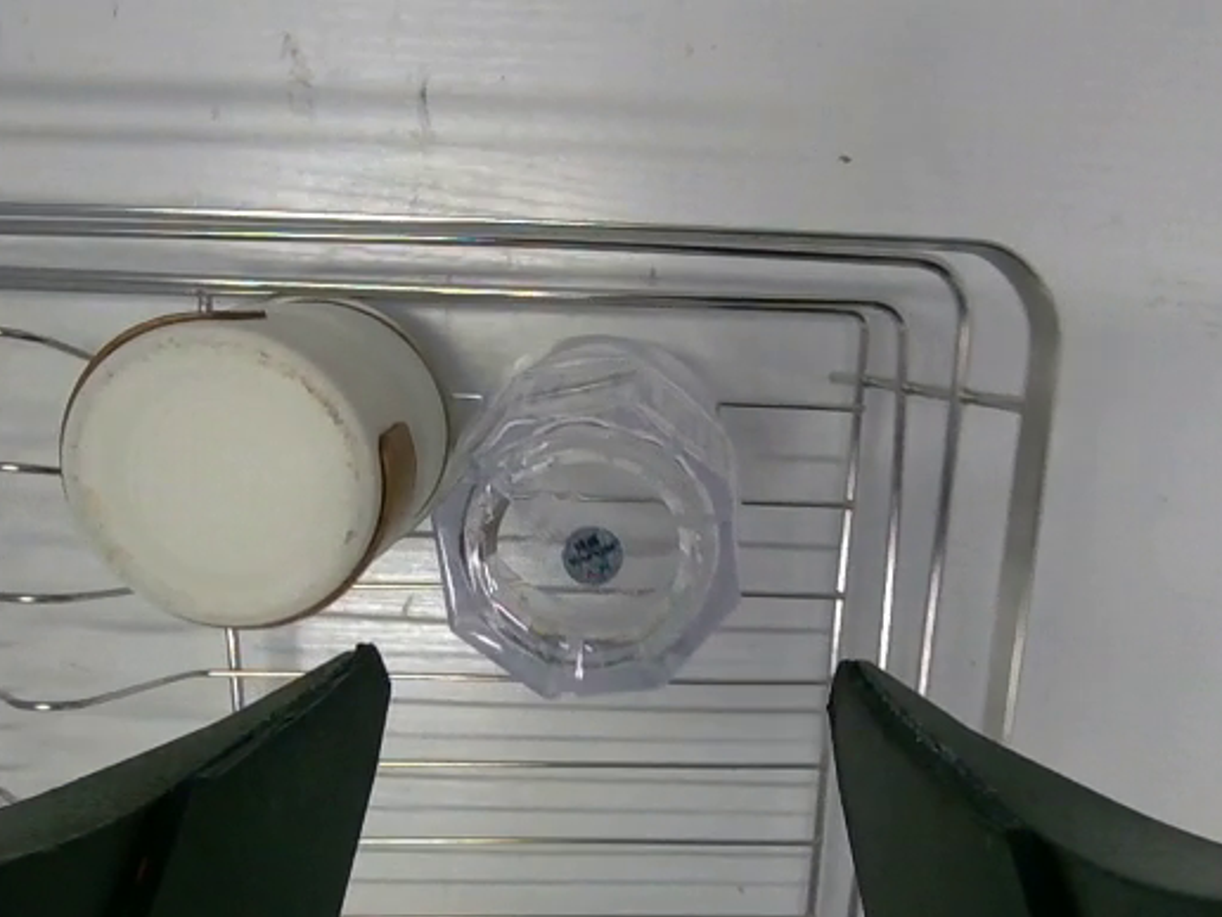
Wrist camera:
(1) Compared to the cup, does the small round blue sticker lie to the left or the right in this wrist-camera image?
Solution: right
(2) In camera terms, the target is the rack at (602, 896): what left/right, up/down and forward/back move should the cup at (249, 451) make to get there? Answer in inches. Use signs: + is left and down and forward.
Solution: (-2.6, 5.8, 6.3)
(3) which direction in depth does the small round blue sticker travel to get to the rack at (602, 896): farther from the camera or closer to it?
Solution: farther
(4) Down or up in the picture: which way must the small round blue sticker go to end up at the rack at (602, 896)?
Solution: down
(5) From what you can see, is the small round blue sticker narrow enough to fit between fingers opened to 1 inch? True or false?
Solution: true
